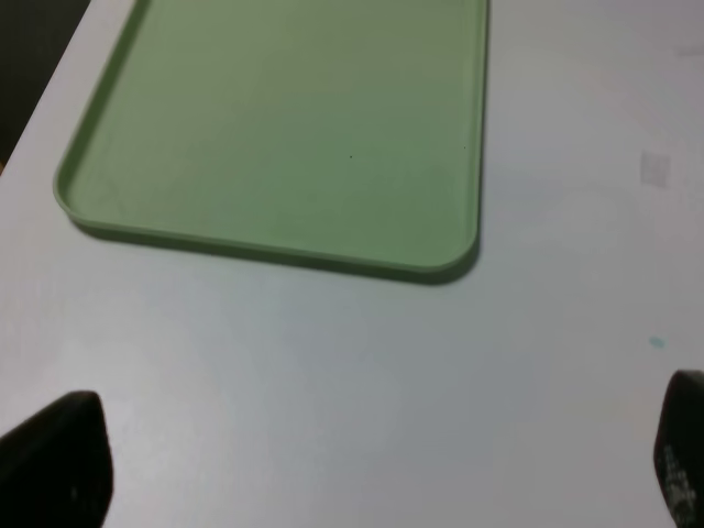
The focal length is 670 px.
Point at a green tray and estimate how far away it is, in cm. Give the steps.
Pixel: (298, 122)
Opposite edges: (81, 123), (482, 142)
Span in the image = sqrt((482 - 81)^2 + (142 - 123)^2) = 401 px
Actual span ≈ 26.9 cm
Depth = focal length * actual span / span in the image = 670 * 26.9 / 401 = 44.9 cm
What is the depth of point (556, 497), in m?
0.343
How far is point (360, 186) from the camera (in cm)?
43.8
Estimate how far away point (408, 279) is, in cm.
40.5
